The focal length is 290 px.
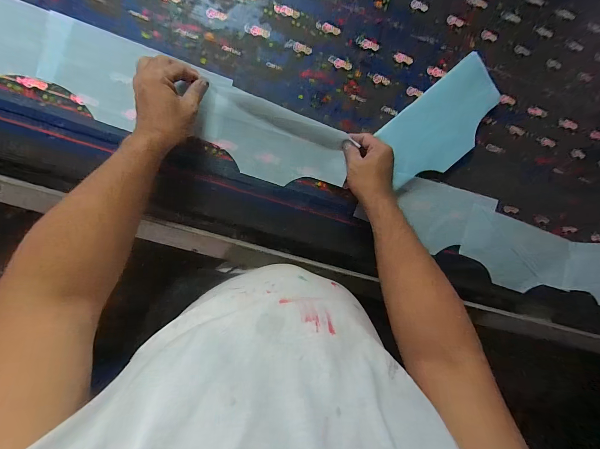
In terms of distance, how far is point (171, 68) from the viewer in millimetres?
405

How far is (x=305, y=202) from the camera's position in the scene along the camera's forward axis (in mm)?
544

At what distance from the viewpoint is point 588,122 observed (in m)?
0.582

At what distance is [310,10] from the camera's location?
510 millimetres

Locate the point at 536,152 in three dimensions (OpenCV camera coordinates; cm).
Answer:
(49.8, -15.1, 60.4)

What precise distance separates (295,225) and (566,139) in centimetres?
58.9

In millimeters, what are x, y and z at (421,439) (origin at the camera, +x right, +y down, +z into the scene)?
(94, 166, 221)

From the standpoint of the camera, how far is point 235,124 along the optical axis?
19.13 inches

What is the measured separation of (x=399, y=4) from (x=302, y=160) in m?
0.343

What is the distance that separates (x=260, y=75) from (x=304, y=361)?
45.7 cm

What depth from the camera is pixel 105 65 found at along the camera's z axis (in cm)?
46.2

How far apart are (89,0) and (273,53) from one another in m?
0.297

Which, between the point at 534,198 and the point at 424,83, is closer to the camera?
the point at 424,83

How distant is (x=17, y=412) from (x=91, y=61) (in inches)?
19.01

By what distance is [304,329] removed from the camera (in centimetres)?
30.6

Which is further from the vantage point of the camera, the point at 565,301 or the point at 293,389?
the point at 565,301

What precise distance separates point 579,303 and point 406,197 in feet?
1.740

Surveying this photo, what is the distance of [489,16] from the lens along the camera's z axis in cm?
55.7

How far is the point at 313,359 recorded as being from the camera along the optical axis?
0.917 ft

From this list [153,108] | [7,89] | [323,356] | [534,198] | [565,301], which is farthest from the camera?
[565,301]

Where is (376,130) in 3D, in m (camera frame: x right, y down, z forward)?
(0.142, -0.174, 0.534)

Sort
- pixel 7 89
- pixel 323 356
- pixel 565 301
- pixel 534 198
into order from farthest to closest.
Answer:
pixel 565 301 → pixel 534 198 → pixel 7 89 → pixel 323 356

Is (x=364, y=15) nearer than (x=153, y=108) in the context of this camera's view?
No
